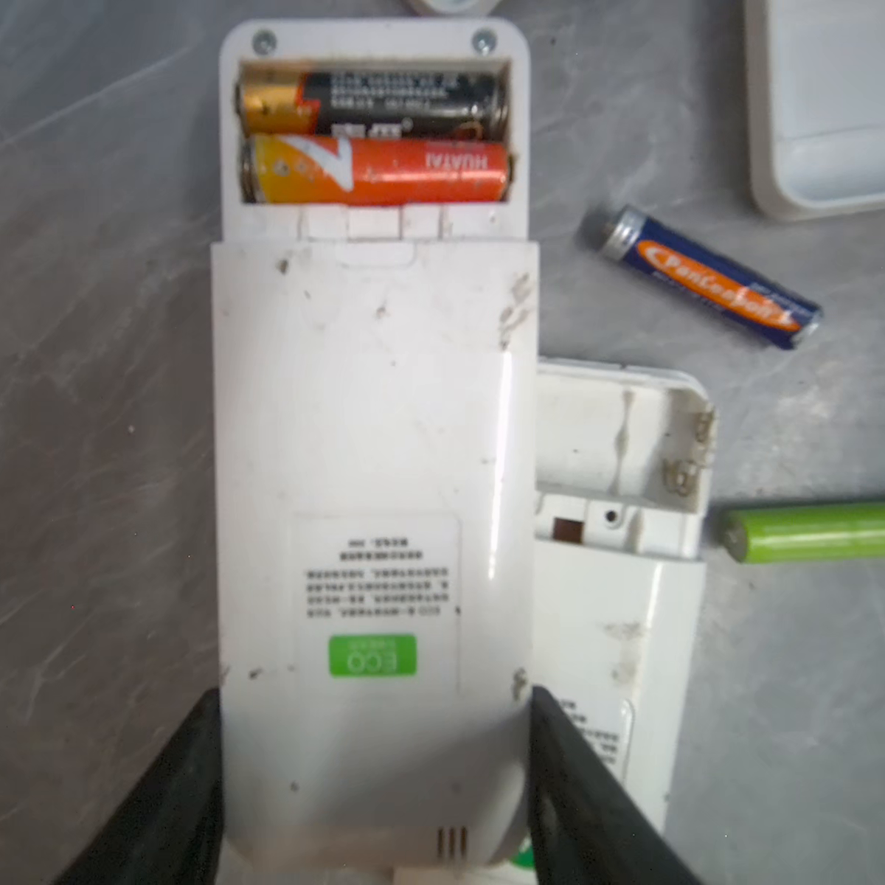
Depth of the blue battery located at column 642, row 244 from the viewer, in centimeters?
10.0 centimeters
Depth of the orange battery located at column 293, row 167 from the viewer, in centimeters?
8.2 centimeters
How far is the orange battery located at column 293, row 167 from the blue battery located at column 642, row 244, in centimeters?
7.0 centimeters
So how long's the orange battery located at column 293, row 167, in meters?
0.045 meters
